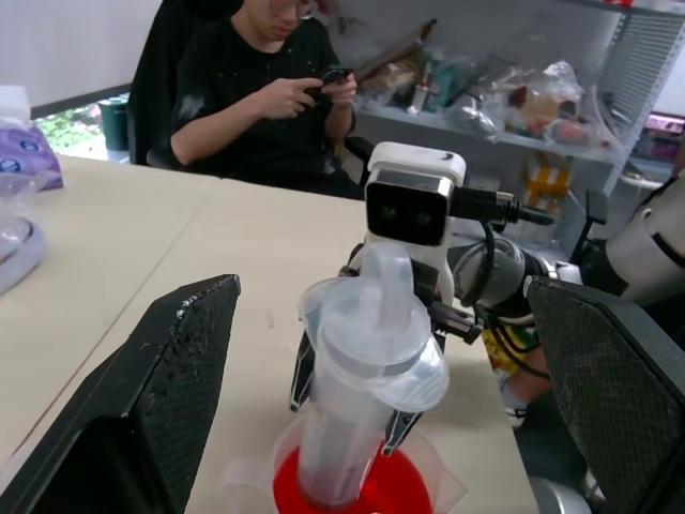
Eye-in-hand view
* **the syringe seen at (368,396) depth from viewpoint (cm):** 16.6
* **farther object (point (169,313) | the person seen at (269,96)):** person seen at (269,96)
* **point (74,367) camera depth (cm):** 35.2
* **real distance the person seen at (269,96) to point (571,346) (cm):** 92.6
* **point (260,73) camera range (cm):** 98.2
* **closer to viewer point (422,100) vs point (571,346):** point (571,346)
* **point (441,328) observed depth (cm):** 22.7
* **direct distance point (260,73)–the syringe seen at (368,396) (cm):** 97.5
